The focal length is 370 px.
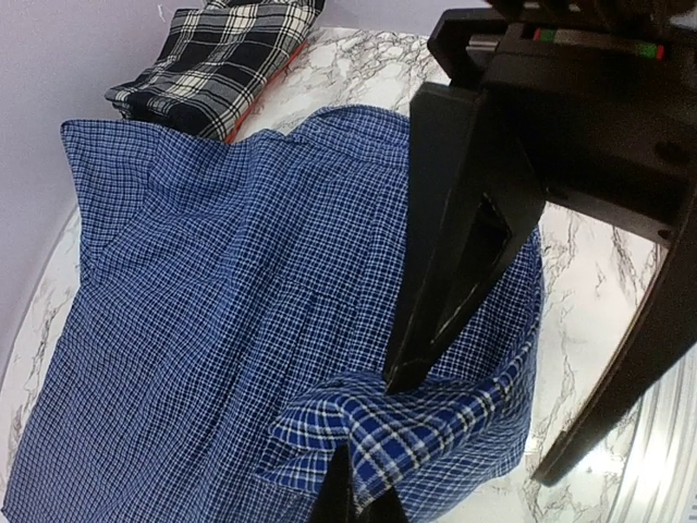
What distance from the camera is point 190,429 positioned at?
0.912ft

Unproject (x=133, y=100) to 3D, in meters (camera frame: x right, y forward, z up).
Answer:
(-0.256, 0.340, 0.194)

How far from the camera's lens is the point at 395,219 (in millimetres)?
316

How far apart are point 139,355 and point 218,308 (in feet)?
0.328

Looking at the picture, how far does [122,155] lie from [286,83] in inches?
8.85

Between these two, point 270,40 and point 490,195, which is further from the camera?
point 270,40

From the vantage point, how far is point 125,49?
1.368 ft

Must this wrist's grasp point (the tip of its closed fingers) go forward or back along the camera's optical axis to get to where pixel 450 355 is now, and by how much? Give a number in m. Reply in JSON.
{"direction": "forward", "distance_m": 0.169}

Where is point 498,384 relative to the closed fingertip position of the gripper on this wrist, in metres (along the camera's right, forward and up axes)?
(0.036, -0.006, 0.023)

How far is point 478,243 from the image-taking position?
0.113 metres

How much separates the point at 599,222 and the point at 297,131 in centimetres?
32.2

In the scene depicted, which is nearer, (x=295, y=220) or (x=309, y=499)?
(x=309, y=499)

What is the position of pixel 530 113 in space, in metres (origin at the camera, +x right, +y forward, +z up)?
(0.040, 0.072, 0.035)

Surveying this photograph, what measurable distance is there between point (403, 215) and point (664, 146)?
0.884 ft

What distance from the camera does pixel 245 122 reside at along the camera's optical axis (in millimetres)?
413

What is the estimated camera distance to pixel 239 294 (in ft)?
0.985

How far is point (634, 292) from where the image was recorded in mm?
277

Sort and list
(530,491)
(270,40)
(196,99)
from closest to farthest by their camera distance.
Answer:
(530,491) → (196,99) → (270,40)

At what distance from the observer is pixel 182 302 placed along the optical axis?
1.072ft

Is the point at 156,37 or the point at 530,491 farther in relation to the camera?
the point at 156,37

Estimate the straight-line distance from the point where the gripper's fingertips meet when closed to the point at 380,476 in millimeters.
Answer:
27

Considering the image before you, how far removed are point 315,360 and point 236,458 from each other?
0.344 feet

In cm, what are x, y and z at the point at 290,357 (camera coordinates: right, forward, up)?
(-5.4, 29.6, -7.4)

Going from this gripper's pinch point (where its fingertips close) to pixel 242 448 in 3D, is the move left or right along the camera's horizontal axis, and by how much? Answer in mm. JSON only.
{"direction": "left", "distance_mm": 91}

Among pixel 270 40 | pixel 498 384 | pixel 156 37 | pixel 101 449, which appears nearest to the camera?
pixel 498 384

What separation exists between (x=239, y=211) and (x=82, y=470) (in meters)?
0.339

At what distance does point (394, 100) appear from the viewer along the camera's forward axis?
393 mm
